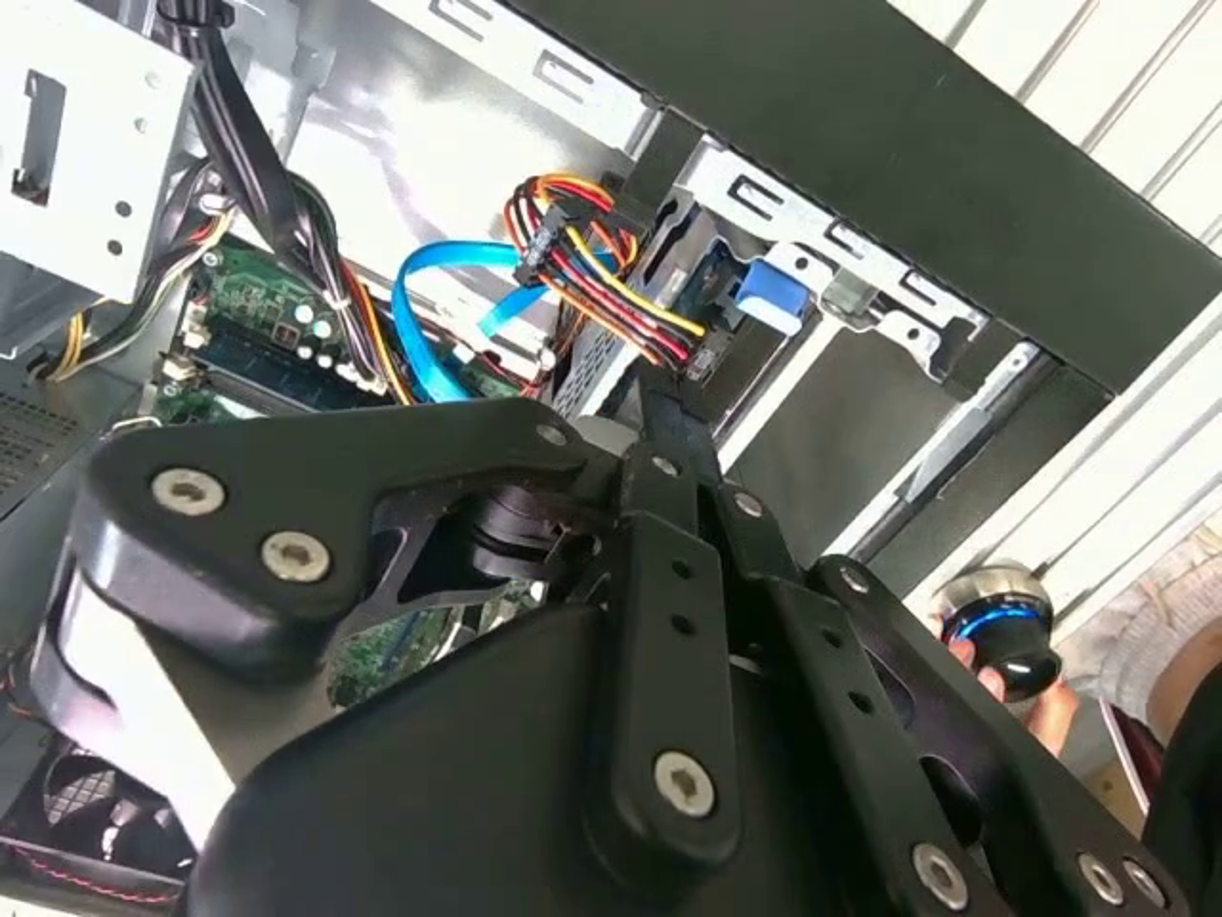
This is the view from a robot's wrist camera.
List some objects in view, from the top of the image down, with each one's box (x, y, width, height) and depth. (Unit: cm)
- black cable bundle: [158, 0, 220, 378], 21.9 cm
- multicolored wire bundle: [504, 174, 201, 195], 18.8 cm
- multicolored wire bundle: [42, 210, 195, 172], 31.6 cm
- blue flat cable: [391, 241, 151, 162], 17.7 cm
- green circuit board: [200, 241, 138, 109], 32.7 cm
- multicolored wire bundle: [342, 264, 74, 141], 28.1 cm
- green circuit board: [151, 382, 86, 44], 35.4 cm
- green circuit board: [328, 608, 128, 99], 45.4 cm
- black computer fan: [44, 753, 151, 126], 34.4 cm

